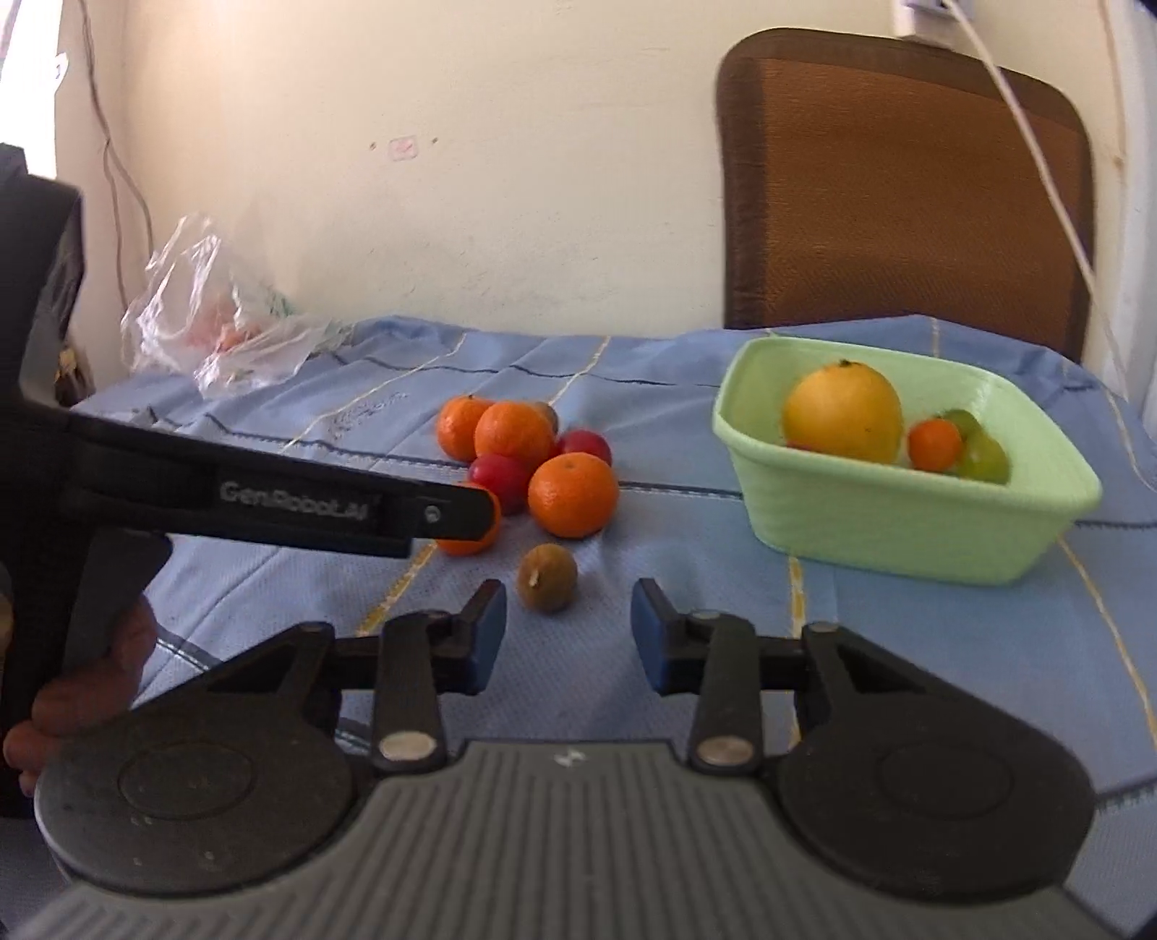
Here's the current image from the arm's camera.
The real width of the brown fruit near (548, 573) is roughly 2.1 cm.
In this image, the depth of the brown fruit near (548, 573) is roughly 18.3 cm.
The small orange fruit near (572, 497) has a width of 3.7 cm.
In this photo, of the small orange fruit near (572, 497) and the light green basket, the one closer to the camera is the light green basket.
